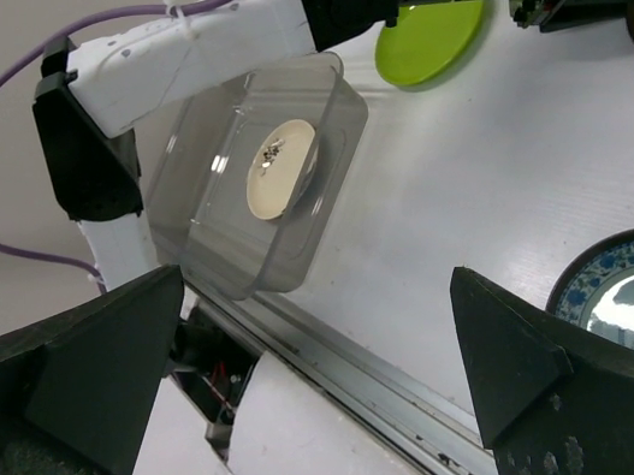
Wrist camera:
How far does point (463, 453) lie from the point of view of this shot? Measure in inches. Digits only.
15.2
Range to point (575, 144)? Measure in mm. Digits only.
382
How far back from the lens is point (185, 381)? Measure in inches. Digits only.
28.2
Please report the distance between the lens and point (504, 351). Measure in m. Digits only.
0.102
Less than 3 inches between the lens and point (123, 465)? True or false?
False.
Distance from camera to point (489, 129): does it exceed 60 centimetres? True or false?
False.
